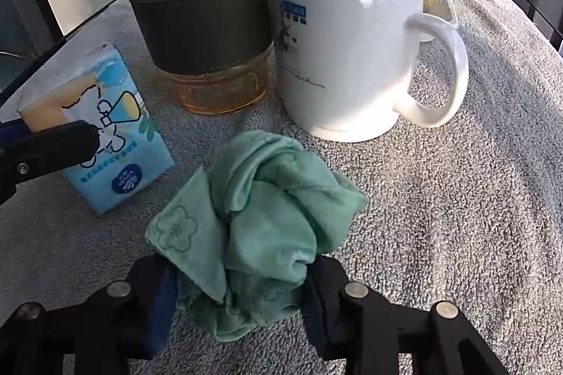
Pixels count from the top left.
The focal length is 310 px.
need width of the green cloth 48 millimeters
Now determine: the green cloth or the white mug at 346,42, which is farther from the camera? the white mug
